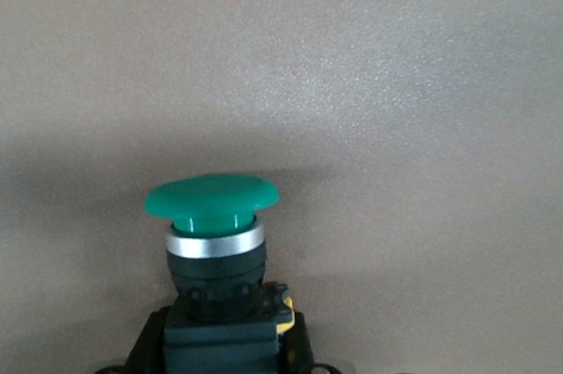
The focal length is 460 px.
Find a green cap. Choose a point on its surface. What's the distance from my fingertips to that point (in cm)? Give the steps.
Where the fingertips would meet: at (226, 336), depth ≈ 16.4 cm
Green cap: at (208, 205), depth ≈ 12.7 cm
Ahead = object depth - fingertip depth = 12.7 - 16.4 = -3.7 cm
Right of the fingertips ≈ -0.3 cm
Down from the fingertips ≈ -5.0 cm
Straight-line distance = √(ahead² + right² + down²) = √((-3.7)² + (-0.3)² + (-5.0)²) = 6.2 cm
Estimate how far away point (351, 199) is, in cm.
15.3
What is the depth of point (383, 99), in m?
0.151
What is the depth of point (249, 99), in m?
0.150
